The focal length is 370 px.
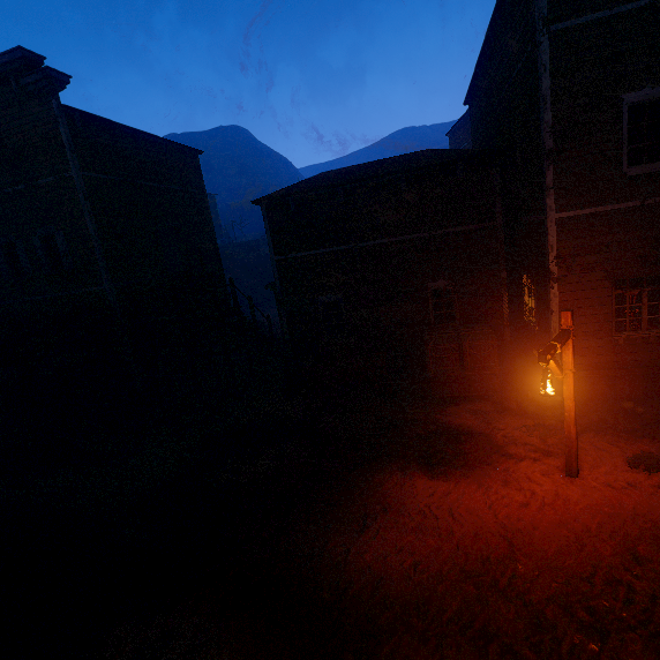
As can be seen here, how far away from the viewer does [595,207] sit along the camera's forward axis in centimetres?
852

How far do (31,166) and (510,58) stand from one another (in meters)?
16.2

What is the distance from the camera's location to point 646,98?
7.74m

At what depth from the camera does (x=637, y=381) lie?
30.9 feet

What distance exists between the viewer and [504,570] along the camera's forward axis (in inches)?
226

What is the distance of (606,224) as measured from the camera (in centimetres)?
856

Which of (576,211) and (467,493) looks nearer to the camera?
(467,493)

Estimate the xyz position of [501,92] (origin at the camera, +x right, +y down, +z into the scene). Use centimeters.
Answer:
(566, -780, 1185)

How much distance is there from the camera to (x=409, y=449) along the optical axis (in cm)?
924

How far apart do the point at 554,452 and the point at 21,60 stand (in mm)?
19245

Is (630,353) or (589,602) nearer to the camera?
(589,602)

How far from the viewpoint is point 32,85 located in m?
12.0

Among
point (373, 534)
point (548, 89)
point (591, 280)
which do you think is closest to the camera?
point (373, 534)

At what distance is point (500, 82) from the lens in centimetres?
1182

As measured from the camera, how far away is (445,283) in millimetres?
12562

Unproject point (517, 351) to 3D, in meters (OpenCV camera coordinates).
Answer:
(7.06, 0.79, 13.81)

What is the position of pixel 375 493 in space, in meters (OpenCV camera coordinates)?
(0.98, 3.45, 7.92)

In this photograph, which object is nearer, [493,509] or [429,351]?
[493,509]

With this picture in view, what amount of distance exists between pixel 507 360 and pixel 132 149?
17.0 m

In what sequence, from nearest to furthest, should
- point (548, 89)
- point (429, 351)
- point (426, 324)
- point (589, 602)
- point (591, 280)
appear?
point (589, 602)
point (548, 89)
point (591, 280)
point (429, 351)
point (426, 324)

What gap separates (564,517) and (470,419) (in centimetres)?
371

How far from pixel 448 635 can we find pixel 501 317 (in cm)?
965

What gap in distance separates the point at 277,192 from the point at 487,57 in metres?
8.83
